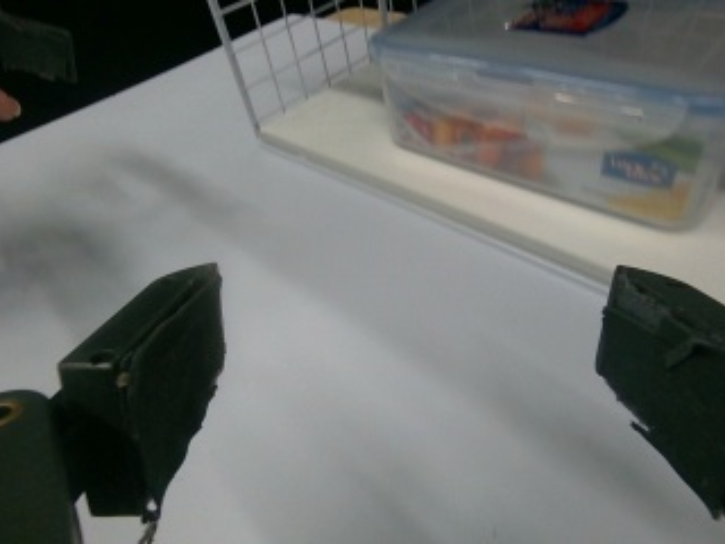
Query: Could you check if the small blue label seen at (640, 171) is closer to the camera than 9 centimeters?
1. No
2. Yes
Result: 1
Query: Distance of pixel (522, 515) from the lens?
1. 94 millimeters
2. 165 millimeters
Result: 2
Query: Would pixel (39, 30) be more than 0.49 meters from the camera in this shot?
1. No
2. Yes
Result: 1
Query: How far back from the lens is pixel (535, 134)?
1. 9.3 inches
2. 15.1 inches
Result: 1
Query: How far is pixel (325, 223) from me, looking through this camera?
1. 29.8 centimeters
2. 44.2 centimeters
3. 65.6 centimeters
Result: 1
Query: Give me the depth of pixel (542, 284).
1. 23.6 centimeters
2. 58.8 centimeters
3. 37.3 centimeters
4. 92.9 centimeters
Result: 1
